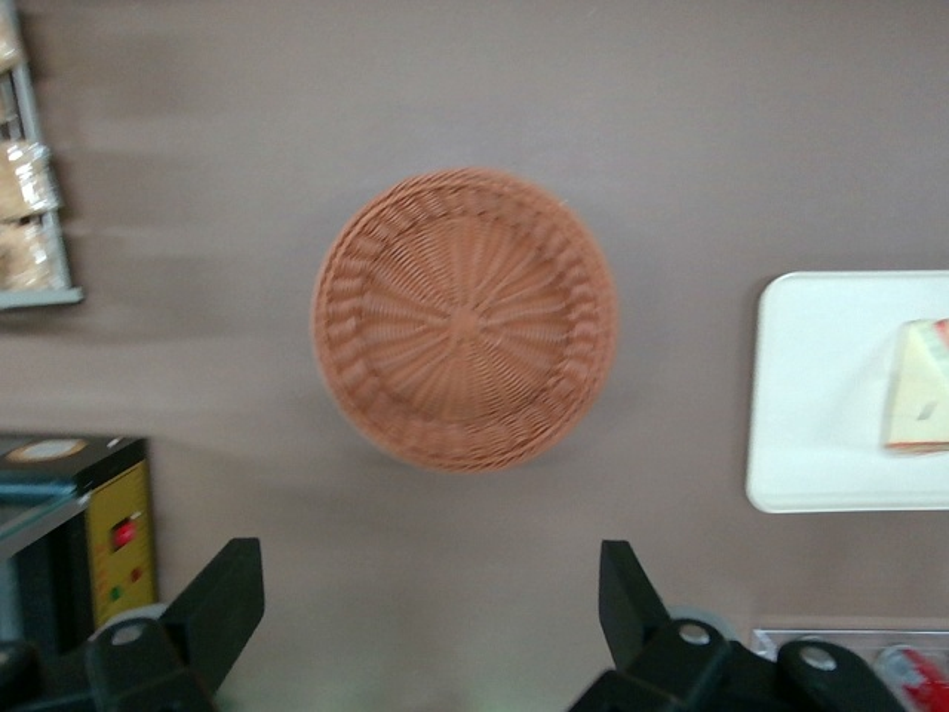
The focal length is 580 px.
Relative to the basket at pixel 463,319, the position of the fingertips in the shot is lower.
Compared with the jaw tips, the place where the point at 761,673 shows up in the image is lower.
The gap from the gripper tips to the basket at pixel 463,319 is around 44.3 centimeters.
